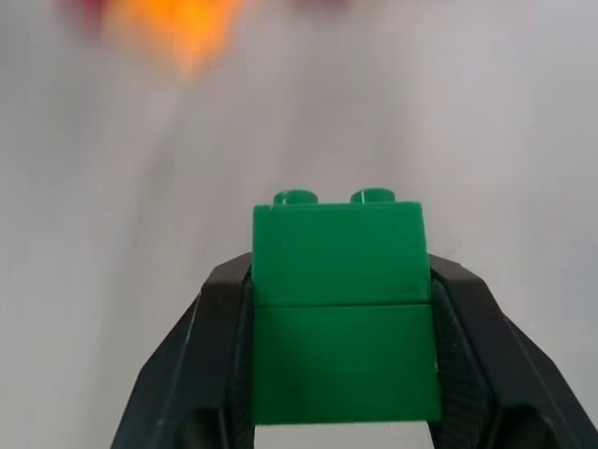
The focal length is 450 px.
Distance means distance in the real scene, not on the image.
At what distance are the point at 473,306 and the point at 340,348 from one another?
23 millimetres

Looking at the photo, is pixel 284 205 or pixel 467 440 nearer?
pixel 467 440

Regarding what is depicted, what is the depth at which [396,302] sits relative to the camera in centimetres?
7.9

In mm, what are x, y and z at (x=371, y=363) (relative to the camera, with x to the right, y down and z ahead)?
(12, 24, 76)

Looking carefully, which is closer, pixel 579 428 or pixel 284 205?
pixel 579 428

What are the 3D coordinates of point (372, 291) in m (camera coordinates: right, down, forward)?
(0.013, 0.012, 0.080)

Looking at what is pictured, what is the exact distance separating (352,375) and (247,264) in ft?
0.095

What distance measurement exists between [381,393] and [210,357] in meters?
0.030

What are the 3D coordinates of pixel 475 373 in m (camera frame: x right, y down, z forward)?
(0.024, 0.021, 0.060)

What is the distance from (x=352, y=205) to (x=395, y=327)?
2.4 centimetres

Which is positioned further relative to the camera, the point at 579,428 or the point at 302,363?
the point at 302,363

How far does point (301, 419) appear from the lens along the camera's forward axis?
2.93 inches

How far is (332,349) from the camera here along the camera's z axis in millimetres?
77

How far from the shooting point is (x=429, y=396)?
7.4 cm

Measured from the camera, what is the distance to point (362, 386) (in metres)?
0.075

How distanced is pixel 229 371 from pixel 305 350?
0.019 meters

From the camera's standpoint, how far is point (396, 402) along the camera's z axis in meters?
0.074

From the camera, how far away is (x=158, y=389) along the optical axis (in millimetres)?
62

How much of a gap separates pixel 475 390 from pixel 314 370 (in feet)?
0.088

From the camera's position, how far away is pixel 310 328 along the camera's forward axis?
78 mm

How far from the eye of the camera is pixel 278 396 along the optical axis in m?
0.075
